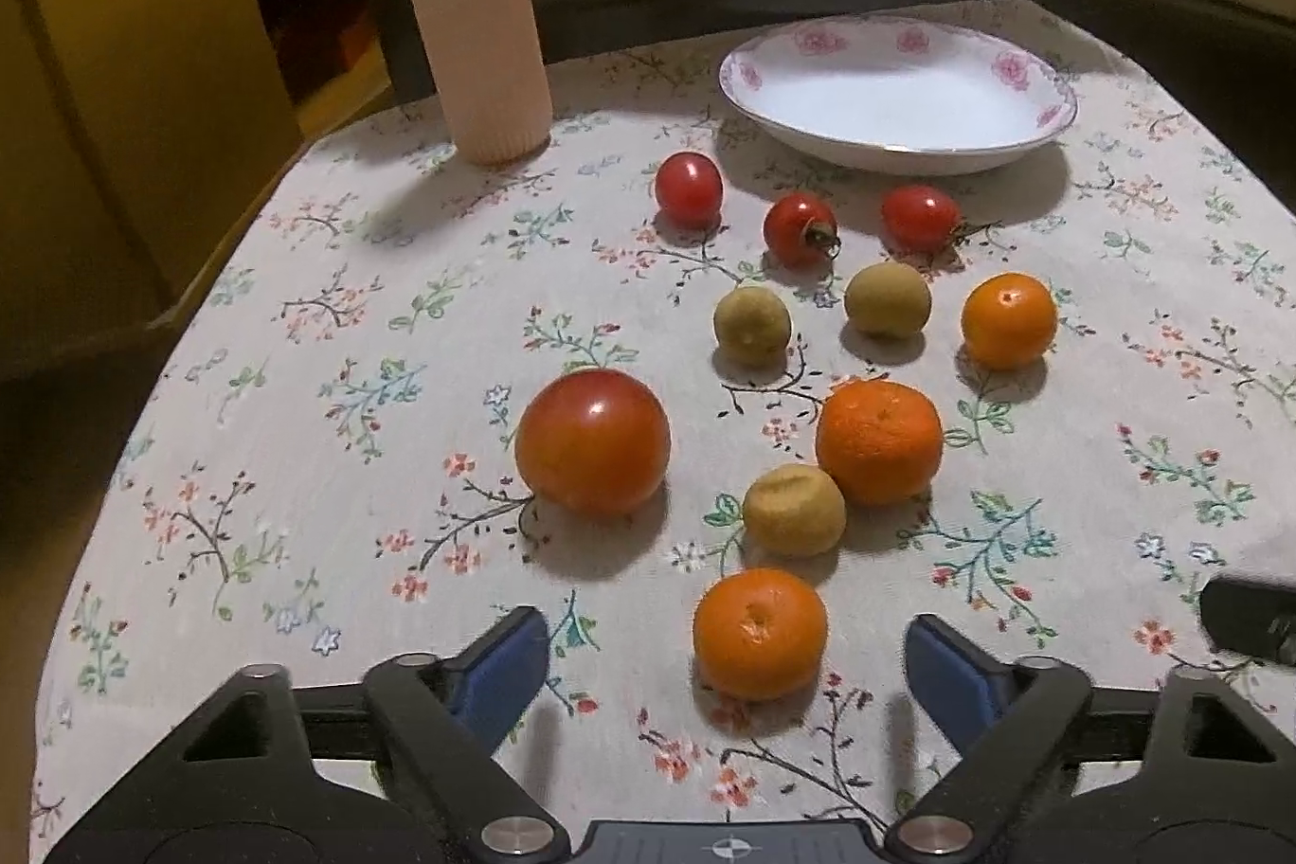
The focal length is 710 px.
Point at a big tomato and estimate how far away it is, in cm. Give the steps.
Pixel: (593, 441)
Edge pixels: (523, 412), (666, 469)
Apparent size = sqrt((666 - 523)^2 + (469 - 412)^2) = 154 px
True size ≈ 4.1 cm
Depth = focal length * true size / apparent size = 710 * 4.1 / 154 = 18.9 cm
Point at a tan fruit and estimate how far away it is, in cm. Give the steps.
Pixel: (795, 510)
Edge pixels: (742, 512), (846, 512)
Apparent size = 846 - 742 = 104 px
True size ≈ 2.7 cm
Depth = focal length * true size / apparent size = 710 * 2.7 / 104 = 18.4 cm
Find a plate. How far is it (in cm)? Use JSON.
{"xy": [899, 98], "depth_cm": 34.3}
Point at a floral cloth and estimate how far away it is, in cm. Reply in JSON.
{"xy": [260, 391], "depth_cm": 24.4}
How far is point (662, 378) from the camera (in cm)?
23.5
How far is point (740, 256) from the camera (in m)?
0.274
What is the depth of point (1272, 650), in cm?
11.2
